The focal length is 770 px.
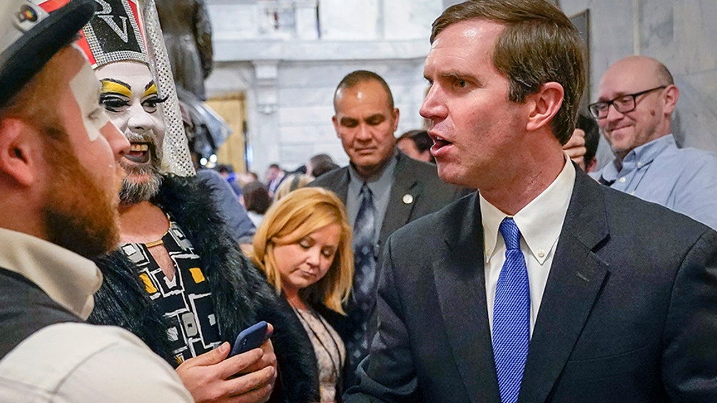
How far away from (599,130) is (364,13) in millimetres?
11560

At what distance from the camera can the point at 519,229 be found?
5.88ft

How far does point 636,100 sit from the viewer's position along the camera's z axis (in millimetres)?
3434

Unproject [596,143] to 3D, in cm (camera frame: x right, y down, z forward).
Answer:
(120, -30, 392)

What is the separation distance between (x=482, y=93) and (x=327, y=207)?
1.30 meters

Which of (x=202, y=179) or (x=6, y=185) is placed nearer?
(x=6, y=185)

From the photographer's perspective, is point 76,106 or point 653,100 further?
point 653,100

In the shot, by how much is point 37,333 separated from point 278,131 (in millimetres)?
14146

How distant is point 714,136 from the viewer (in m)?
3.38

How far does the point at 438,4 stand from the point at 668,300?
48.7 ft

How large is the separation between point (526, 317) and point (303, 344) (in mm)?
663

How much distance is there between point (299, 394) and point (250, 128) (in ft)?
43.0

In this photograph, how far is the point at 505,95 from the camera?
5.85 feet

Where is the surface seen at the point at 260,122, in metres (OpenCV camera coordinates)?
(-1.89, -1.52, 14.74)

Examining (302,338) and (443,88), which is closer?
(443,88)

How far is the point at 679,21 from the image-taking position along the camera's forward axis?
3.65 m

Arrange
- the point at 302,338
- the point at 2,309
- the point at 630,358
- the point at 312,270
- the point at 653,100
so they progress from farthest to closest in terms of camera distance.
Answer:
the point at 653,100
the point at 312,270
the point at 302,338
the point at 630,358
the point at 2,309

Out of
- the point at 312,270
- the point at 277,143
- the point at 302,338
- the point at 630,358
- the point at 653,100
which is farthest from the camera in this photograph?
the point at 277,143

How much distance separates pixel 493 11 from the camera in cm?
179

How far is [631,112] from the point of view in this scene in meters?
3.45

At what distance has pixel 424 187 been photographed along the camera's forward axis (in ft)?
12.0

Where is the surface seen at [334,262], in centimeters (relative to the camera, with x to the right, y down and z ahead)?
(-10, 25, 311)
